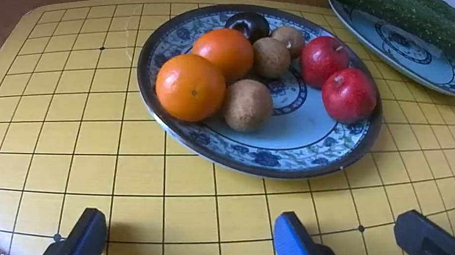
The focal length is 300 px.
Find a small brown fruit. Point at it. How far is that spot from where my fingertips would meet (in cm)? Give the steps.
Where the fingertips would meet: pixel (187, 214), depth ≈ 13.1 cm
Small brown fruit: pixel (248, 100), depth ≈ 13.6 cm
Ahead = object depth − fingertip depth = 13.6 − 13.1 = 0.5 cm
Right of the fingertips ≈ 2.8 cm
Down from the fingertips ≈ -5.1 cm
Total distance = √(ahead² + right² + down²) = √(0.5² + 2.8² + (-5.1)²) = 5.8 cm
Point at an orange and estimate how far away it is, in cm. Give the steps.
Position in the image: (188, 87)
Edges: (158, 72), (221, 103)
Size in pixels = √((221 − 158)² + (103 − 72)²) = 70 px
Actual size ≈ 3.3 cm
Distance = focal length × actual size / size in pixels = 300 × 3.3 / 70 = 14.1 cm
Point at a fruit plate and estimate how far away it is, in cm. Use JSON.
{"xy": [299, 144], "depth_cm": 14.8}
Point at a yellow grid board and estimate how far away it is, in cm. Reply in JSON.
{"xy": [55, 135], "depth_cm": 15.3}
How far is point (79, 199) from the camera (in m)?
0.131
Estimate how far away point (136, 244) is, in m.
0.120
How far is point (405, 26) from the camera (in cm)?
20.1
